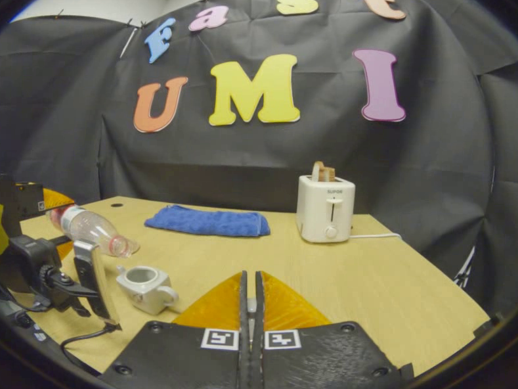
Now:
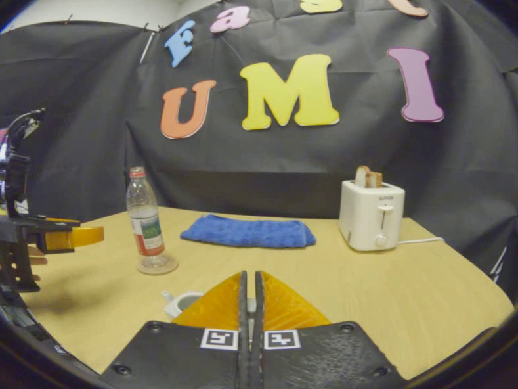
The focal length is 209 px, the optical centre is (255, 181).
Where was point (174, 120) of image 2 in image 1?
[147, 114]
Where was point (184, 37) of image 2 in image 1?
[164, 34]
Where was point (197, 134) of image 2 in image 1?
[167, 128]
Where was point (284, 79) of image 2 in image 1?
[251, 77]
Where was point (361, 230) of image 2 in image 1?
[312, 222]
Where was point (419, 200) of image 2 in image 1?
[378, 197]
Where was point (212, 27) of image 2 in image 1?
[190, 26]
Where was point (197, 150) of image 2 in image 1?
[166, 143]
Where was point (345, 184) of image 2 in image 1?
[301, 178]
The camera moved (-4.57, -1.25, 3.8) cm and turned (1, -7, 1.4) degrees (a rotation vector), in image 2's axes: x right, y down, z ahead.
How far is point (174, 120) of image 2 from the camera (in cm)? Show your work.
Same point in image 1: (147, 114)
Lens distortion: too large to triangulate
Depth ≈ 91.7 cm
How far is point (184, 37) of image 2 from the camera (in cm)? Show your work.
Same point in image 1: (164, 34)
Lens distortion: too large to triangulate
Depth ≈ 91.4 cm
